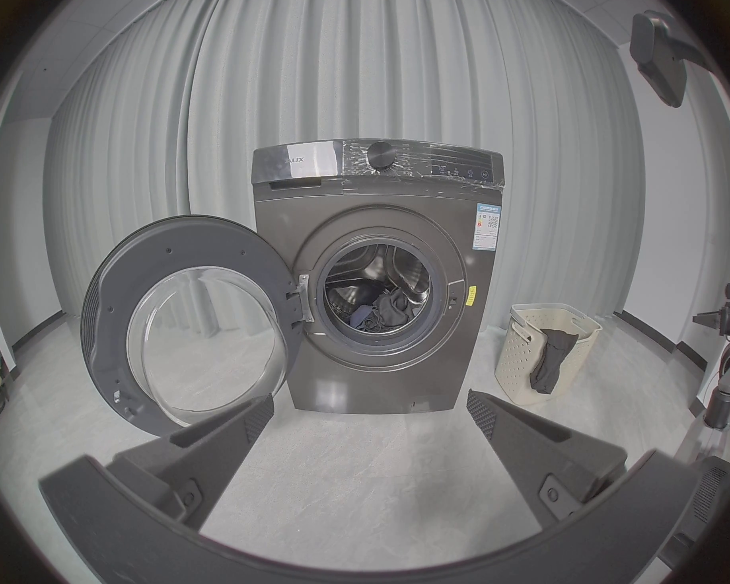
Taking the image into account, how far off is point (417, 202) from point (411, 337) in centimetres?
34.8

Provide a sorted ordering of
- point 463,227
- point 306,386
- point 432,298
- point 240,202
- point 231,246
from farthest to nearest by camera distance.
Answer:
point 240,202, point 306,386, point 432,298, point 463,227, point 231,246

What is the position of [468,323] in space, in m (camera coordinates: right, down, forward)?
(0.282, 0.087, 0.528)

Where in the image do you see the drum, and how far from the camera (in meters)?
[378, 307], 0.682 meters

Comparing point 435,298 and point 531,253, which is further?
point 531,253

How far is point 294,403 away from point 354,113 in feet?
4.126

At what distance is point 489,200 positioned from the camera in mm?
409

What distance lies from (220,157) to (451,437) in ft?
5.082

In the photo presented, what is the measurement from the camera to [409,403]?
0.648 meters

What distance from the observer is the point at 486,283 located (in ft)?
1.591

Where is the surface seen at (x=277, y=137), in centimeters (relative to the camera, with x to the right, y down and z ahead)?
(-43.2, -75.8, 82.1)

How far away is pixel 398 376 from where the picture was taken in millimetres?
598

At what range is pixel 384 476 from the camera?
18.66 inches

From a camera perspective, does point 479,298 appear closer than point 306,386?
Yes

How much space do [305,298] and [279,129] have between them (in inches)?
34.72

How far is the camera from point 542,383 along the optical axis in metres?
0.507

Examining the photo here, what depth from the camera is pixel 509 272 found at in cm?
105.4

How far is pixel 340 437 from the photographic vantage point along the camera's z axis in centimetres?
59.8
